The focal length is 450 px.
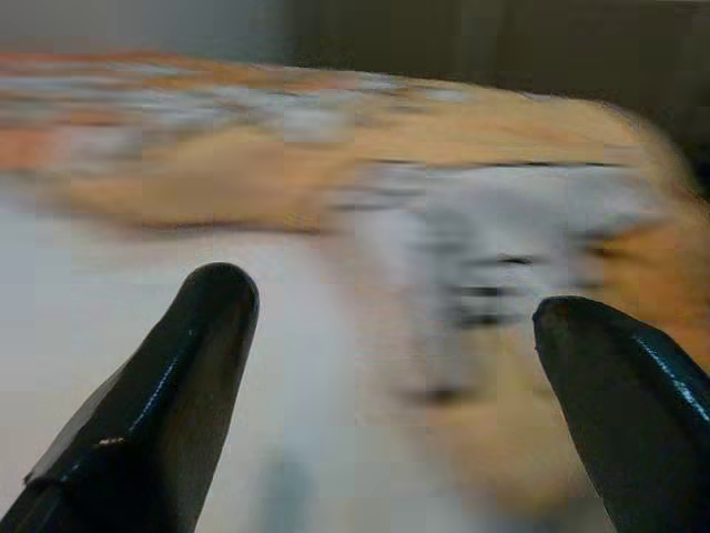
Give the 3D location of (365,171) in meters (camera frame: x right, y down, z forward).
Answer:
(0.005, -0.059, 0.272)

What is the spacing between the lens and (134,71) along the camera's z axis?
737 millimetres

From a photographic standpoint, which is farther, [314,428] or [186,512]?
[314,428]

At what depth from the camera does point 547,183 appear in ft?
0.995

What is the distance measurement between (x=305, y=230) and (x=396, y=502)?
0.136 metres

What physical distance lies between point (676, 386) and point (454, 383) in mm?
127

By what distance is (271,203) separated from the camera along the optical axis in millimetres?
252

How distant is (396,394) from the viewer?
17.5 cm

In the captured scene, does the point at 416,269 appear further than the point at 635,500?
Yes

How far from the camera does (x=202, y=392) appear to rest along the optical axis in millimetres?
71

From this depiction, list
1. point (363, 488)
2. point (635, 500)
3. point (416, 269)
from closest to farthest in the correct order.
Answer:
point (635, 500), point (363, 488), point (416, 269)

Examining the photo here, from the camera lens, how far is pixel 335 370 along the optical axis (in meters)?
0.181

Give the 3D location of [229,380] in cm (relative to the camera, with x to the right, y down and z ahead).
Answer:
(-2.4, 2.1, 8.5)

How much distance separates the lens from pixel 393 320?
20.1 cm

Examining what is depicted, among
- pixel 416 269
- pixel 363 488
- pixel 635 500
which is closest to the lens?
pixel 635 500

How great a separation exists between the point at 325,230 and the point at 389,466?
0.121 metres

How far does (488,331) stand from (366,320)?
63 mm

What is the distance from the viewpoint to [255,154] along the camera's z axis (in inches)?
11.00

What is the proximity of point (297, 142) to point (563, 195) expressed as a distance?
0.590 ft

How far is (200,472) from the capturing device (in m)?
0.074

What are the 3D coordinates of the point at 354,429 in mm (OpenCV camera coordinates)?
(-1, 60, 170)

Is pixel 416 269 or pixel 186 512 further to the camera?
pixel 416 269

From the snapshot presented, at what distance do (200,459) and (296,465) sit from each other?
3.61 inches
